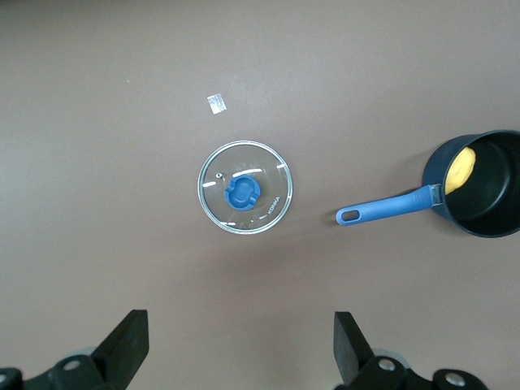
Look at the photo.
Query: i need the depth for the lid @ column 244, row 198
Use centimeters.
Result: About 53.0 centimeters.
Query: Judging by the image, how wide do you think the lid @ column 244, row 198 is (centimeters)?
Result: Approximately 17.2 centimeters.
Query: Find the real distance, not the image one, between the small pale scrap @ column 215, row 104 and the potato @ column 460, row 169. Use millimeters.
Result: About 432 millimeters.
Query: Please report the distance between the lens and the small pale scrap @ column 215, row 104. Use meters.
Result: Approximately 0.553 meters.
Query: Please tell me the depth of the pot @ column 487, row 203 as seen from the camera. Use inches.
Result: It's roughly 21.5 inches from the lens.
